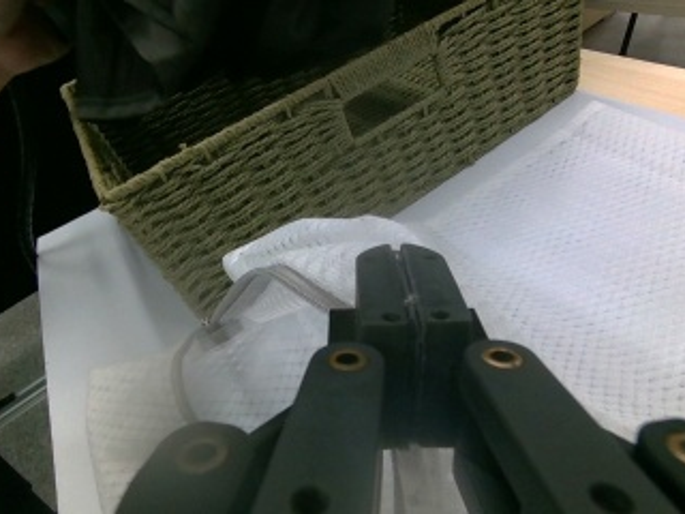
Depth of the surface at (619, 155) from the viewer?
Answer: The surface at (619, 155) sits about 32.8cm away.
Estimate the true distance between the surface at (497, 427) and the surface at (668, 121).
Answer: It's about 38.1cm.
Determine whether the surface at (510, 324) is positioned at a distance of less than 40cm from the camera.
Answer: Yes
